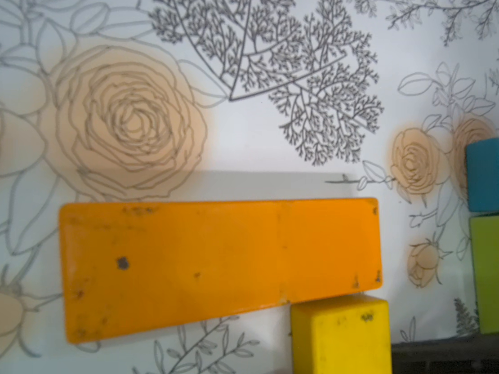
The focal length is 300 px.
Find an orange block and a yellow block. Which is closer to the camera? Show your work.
Orange block: at (161, 264), depth ≈ 7.2 cm
Yellow block: at (341, 330), depth ≈ 9.3 cm
Compare the depths: 7.2 < 9.3
Closer: orange block
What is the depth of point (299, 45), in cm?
10.4
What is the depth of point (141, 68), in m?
0.083
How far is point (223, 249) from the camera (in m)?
0.078
